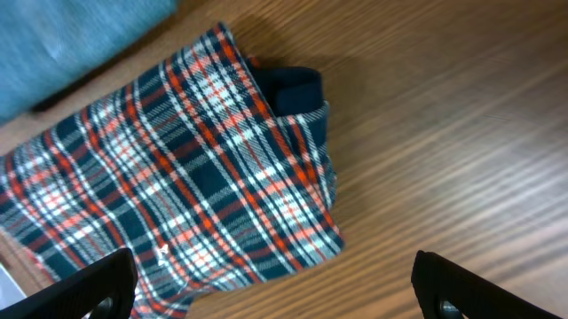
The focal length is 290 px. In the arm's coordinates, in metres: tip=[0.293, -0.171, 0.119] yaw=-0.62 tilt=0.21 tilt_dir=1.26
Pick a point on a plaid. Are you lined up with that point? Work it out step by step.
Plaid: pixel (180, 173)
Where the gripper would land: (291, 180)
Gap right in the image ≈ -0.074 m
Gap up in the image ≈ 0.002 m
Image right, in the arm's axes = (cos(yaw), sin(yaw)) = (cos(-0.62), sin(-0.62)) = (0.814, -0.581)
Image up, in the arm's axes = (-sin(yaw), cos(yaw)) = (0.581, 0.814)
Move = gap right × image right + gap up × image up = -0.074 × (0.814, -0.581) + 0.002 × (0.581, 0.814) = (-0.059, 0.045) m
New position = tip + move = (0.293, -0.171) + (-0.059, 0.045) = (0.234, -0.126) m
Distance to move = √((-0.059)² + 0.045²) = 0.074 m
Lined up (within 0.02 m)? 0.074 ≥ 0.02, so no
